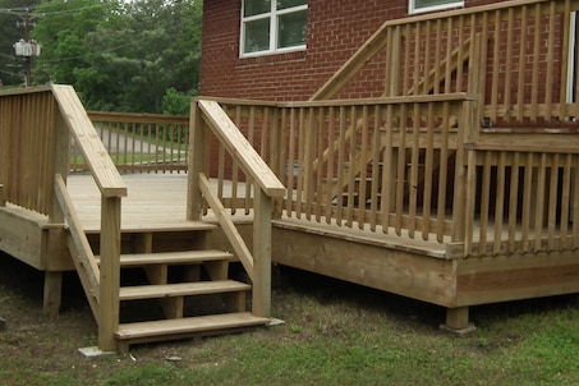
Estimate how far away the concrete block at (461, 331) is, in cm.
494.5
